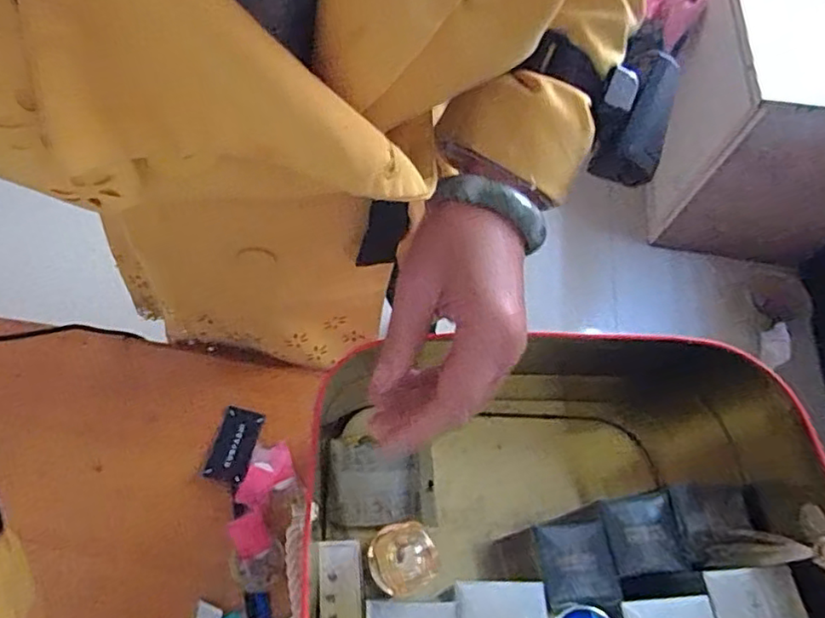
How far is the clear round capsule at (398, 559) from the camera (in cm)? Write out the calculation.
Edge pixels: (402, 522), (402, 597)
True size ≈ 4.9 cm
Size in pixels = 597 - 522 = 75 px
Focal length ≈ 600 px
Depth = focal length × true size / size in pixels = 600 × 4.9 / 75 = 39.2 cm
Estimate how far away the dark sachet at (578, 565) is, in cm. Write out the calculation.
Edge pixels: (585, 520), (607, 612)
True size ≈ 6.2 cm
Size in pixels = √((607 - 585)² + (612 - 520)²) = 95 px
Depth = focal length × true size / size in pixels = 600 × 6.2 / 95 = 39.2 cm
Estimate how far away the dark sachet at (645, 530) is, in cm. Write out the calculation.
Edge pixels: (633, 496), (655, 574)
True size ≈ 5.5 cm
Size in pixels = √((655 - 633)² + (574 - 496)²) = 81 px
Depth = focal length × true size / size in pixels = 600 × 5.5 / 81 = 40.7 cm
